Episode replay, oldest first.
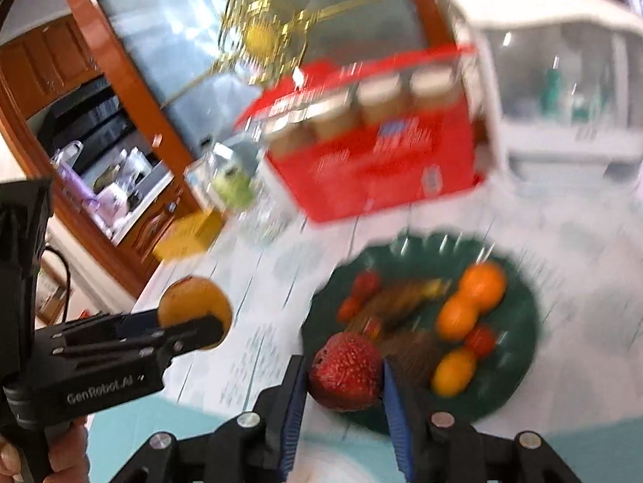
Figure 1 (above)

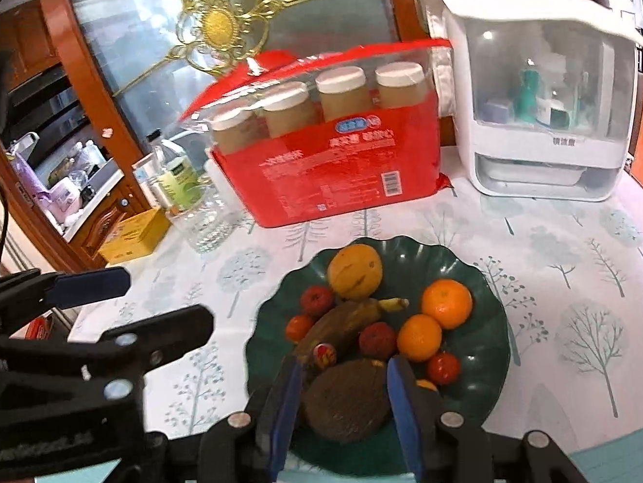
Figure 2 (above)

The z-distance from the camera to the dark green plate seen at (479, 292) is 25.9 cm.
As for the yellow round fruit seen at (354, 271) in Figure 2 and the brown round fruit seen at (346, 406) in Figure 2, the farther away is the yellow round fruit.
